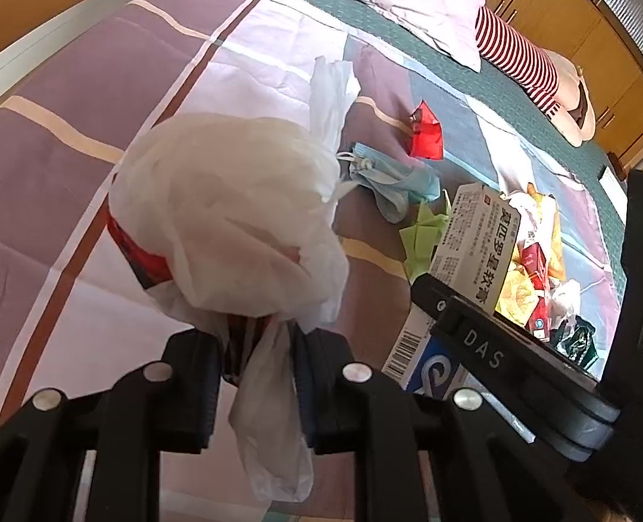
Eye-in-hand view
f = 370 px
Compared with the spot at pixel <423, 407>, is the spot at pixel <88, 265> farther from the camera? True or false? true
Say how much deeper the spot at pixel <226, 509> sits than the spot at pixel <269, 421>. approx. 7cm
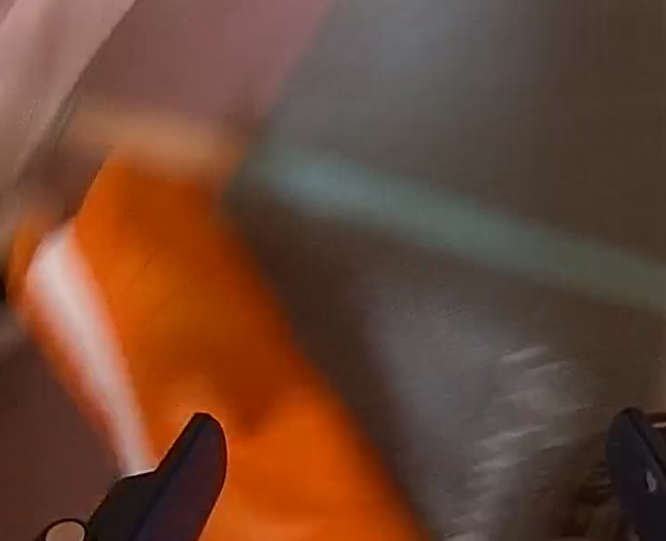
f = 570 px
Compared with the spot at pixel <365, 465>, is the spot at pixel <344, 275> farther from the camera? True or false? true
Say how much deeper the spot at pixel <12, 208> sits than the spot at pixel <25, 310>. approx. 6cm
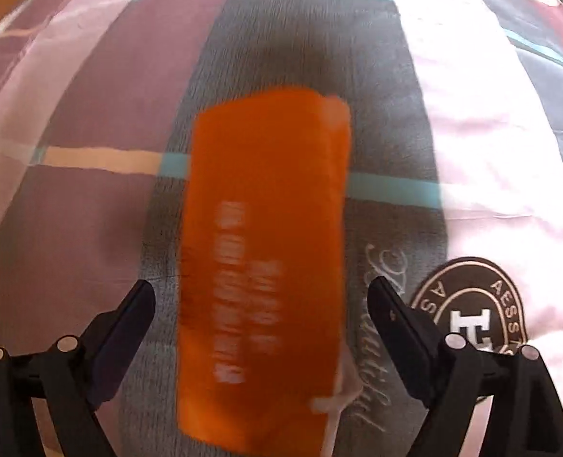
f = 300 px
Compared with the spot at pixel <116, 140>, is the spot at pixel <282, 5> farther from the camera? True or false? true
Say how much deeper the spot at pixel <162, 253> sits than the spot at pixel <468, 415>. approx. 9cm
